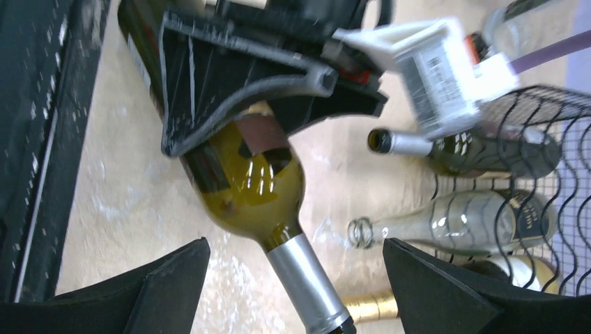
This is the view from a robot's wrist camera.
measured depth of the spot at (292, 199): 0.19 metres.
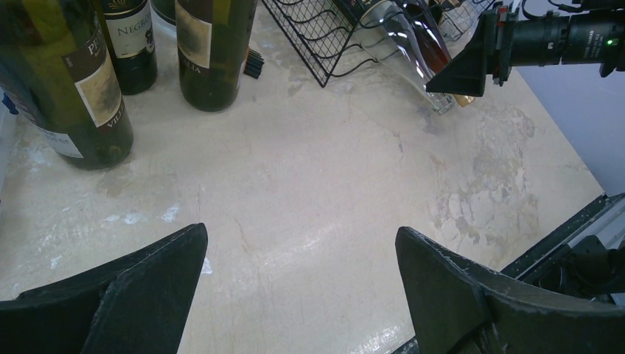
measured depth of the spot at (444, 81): 0.44 metres.
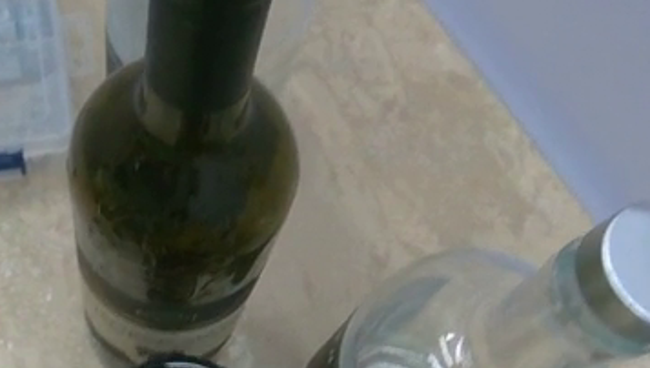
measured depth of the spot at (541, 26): 0.49 metres.
